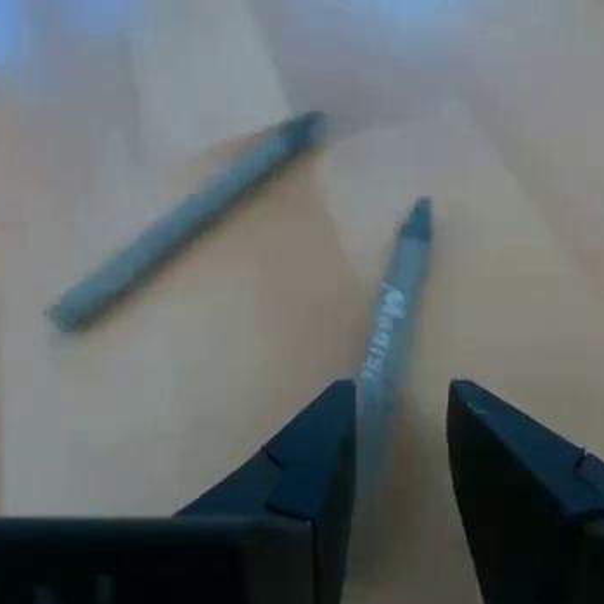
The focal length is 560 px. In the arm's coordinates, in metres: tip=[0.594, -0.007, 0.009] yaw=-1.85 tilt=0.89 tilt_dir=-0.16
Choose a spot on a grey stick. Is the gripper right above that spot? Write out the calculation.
Grey stick: at (372, 367)
Where the gripper would land: (394, 415)
Gap right in the picture ≈ -0.004 m
Gap up in the picture ≈ 0.009 m
Picture right, in the arm's axes = (cos(yaw), sin(yaw)) = (cos(-1.85), sin(-1.85)) = (-0.276, -0.961)
Picture up, in the arm's axes = (-sin(yaw), cos(yaw)) = (0.961, -0.276)
Move = gap right * picture right + gap up * picture up = -0.004 * (-0.276, -0.961) + 0.009 * (0.961, -0.276) = (0.010, 0.001) m
Goal = tip + move = (0.594, -0.007) + (0.010, 0.001) = (0.604, -0.006) m
Length of the move = sqrt(0.010^2 + 0.001^2) = 0.010 m
Lined up (within 0.02 m)? 0.010 < 0.02, so yes
